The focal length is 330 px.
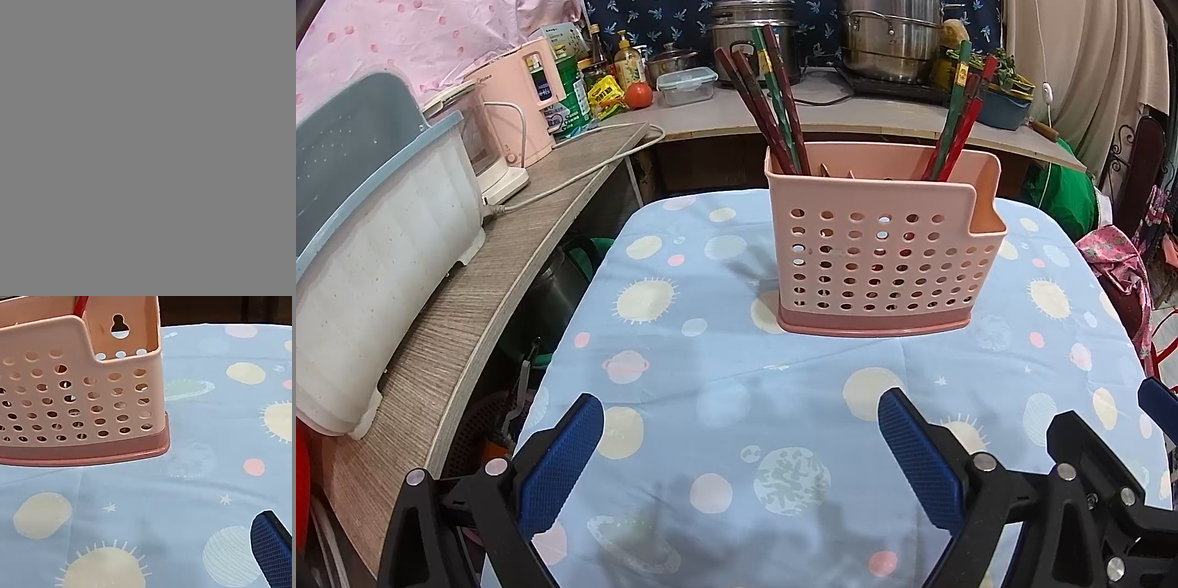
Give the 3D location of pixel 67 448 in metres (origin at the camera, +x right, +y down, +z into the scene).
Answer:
(-0.071, 0.006, 0.296)

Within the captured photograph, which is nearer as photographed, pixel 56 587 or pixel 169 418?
pixel 56 587

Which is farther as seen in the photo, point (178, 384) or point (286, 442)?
point (178, 384)

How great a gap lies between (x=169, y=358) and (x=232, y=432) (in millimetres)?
148

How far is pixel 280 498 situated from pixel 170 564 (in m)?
0.11

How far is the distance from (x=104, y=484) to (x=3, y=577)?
0.12 m

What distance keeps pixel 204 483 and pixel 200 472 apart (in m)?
0.01

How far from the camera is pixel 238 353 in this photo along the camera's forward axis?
41.3 cm

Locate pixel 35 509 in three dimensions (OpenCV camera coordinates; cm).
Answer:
(-9.6, 6.0, 27.5)

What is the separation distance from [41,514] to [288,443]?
23.6 cm

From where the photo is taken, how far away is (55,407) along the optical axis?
261 mm

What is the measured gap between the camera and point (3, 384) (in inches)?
9.63

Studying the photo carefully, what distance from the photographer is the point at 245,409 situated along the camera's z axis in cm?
33.8

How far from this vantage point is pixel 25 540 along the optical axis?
253 mm

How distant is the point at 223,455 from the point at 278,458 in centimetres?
5.2

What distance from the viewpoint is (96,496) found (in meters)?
0.28

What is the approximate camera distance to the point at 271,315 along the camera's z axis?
77.9 centimetres

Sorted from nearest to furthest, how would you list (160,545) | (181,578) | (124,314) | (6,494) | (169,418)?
(181,578) < (160,545) < (124,314) < (6,494) < (169,418)

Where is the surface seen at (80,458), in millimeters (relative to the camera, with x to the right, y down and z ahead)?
(-61, 16, 306)

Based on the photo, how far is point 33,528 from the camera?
0.855 feet

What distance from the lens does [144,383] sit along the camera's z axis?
0.827 ft

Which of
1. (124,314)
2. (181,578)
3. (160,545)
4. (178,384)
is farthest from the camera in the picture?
(178,384)

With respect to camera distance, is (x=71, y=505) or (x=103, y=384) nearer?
(x=103, y=384)
